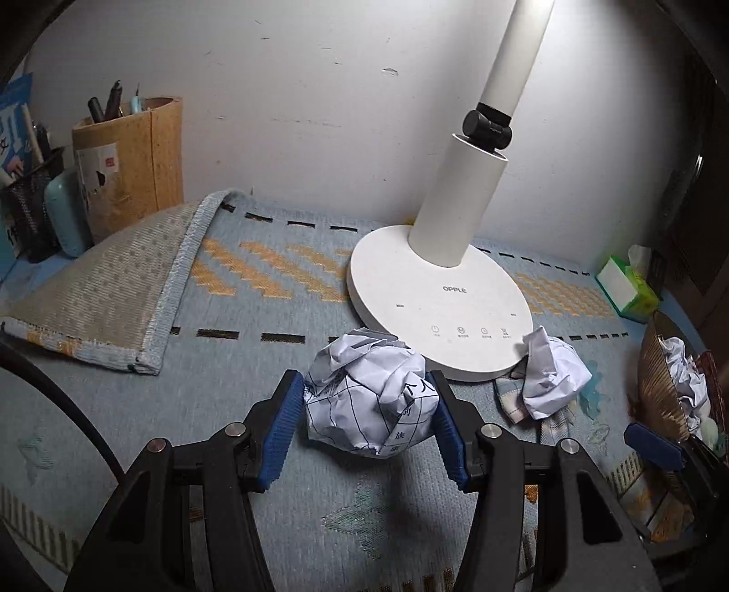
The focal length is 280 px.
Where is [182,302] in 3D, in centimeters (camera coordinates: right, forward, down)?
(-11.8, 15.9, -0.1)

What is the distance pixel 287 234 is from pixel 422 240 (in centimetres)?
11.5

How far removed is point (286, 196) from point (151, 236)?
0.435 ft

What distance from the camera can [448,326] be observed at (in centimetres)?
17.6

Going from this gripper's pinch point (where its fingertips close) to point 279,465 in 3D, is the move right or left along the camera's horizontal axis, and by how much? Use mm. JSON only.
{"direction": "left", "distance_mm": 26}

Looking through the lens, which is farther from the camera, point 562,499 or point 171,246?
point 171,246

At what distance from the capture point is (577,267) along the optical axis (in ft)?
1.183

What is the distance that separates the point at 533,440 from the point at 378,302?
14.2 cm

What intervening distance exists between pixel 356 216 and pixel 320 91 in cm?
12.8

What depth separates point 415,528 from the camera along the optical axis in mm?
100

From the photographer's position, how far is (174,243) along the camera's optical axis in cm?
15.5

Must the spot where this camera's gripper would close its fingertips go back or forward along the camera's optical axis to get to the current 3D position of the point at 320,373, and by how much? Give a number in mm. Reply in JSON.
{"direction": "back", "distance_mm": 20}

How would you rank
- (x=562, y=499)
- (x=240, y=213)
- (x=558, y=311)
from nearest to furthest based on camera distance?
(x=562, y=499) → (x=240, y=213) → (x=558, y=311)

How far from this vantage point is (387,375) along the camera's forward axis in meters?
0.103

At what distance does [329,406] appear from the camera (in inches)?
4.02

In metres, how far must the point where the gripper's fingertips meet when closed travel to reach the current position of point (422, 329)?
0.057

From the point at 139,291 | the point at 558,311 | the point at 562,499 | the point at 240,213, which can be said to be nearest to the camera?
the point at 562,499

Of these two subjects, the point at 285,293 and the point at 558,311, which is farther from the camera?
the point at 558,311

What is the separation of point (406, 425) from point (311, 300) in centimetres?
11.7

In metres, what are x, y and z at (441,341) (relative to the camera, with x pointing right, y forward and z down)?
(0.049, 0.165, 0.023)

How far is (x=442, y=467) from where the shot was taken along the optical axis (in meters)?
0.125

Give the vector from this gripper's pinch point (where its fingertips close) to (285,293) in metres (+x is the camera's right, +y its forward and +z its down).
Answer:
(-0.051, 0.056, -0.041)

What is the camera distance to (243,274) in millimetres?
189

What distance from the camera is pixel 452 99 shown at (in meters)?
0.190

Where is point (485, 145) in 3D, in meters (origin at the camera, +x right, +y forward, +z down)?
(0.086, 0.159, -0.111)

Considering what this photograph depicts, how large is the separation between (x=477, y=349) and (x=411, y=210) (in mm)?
164

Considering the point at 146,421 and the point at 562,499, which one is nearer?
the point at 562,499
